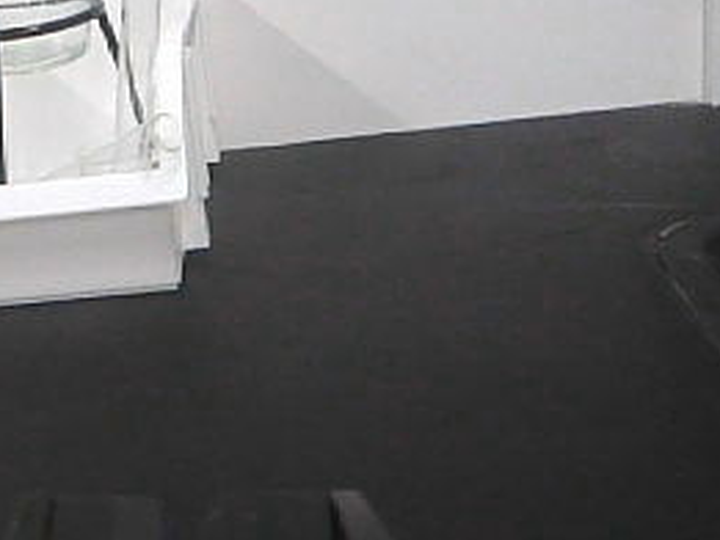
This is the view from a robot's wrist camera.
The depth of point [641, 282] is 0.604 metres.
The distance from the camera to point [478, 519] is 0.450 metres.
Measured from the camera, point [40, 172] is 0.645 metres away.
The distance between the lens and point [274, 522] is 0.109 metres.
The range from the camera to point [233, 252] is 0.671 metres.
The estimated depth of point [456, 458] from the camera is 0.483 metres.
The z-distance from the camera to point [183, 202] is 0.592 metres.
